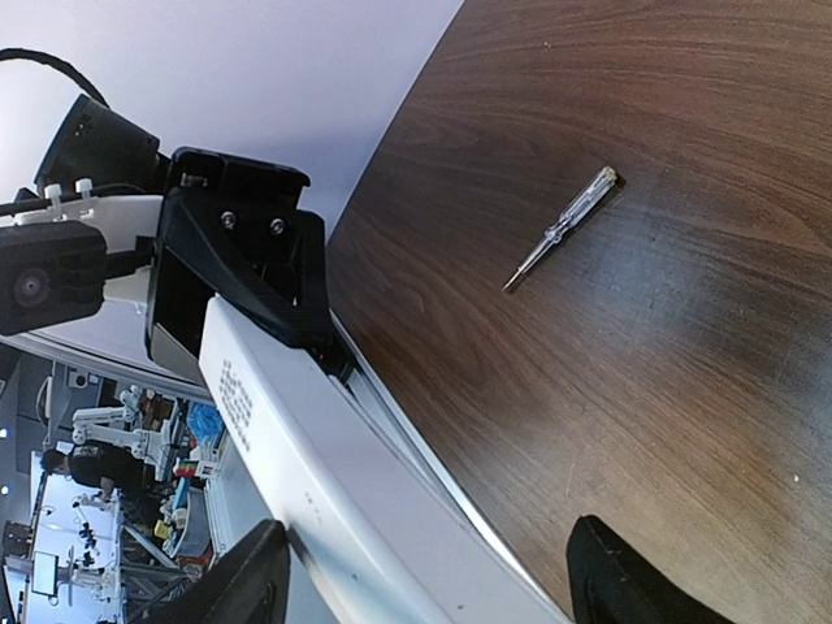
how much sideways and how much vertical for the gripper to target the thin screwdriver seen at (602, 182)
right by 5.2 inches, up by 2.1 inches
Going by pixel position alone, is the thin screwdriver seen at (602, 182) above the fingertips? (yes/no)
yes
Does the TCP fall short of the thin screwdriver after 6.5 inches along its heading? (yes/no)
yes
